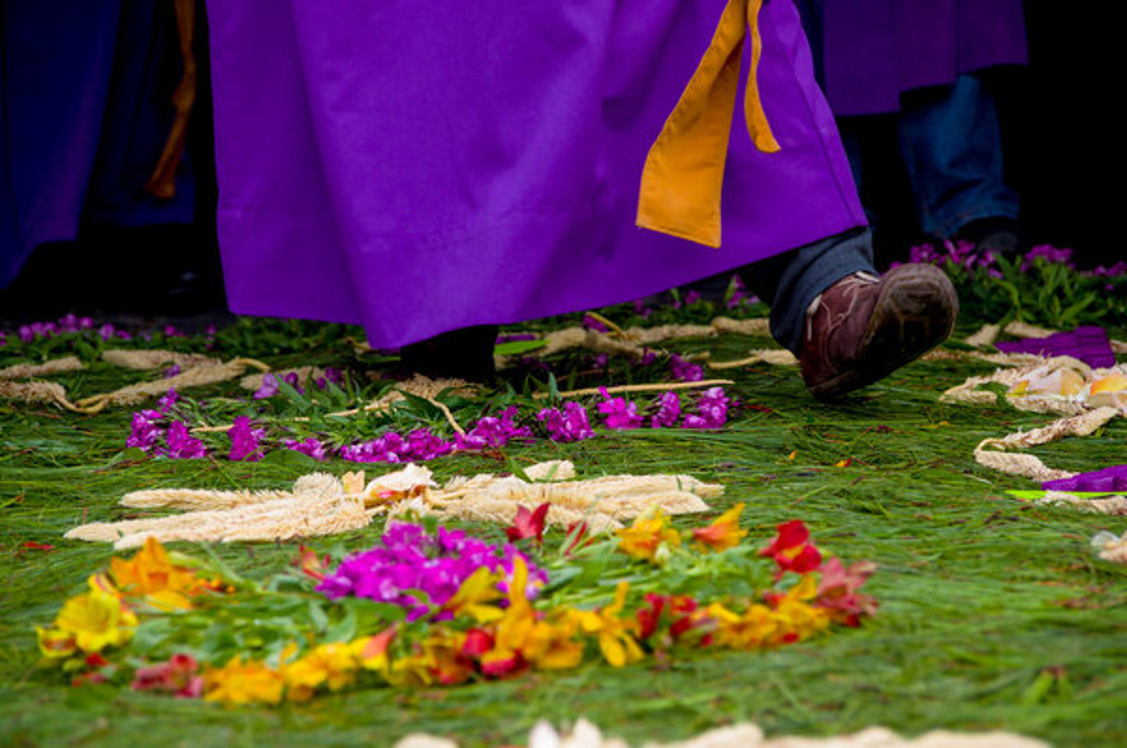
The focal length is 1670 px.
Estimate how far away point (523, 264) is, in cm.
224.3
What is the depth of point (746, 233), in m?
2.298
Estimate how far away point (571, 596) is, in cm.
151.8
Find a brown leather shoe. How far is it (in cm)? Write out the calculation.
Location: (874, 327)
Endpoints: (802, 371), (949, 282)
Apparent size = sqrt((949 - 802)**2 + (371 - 282)**2) = 172 px
Physical size ~ 22.0 cm
Depth = focal length * physical size / apparent size = 1670 * 22.0 / 172 = 213.6 cm
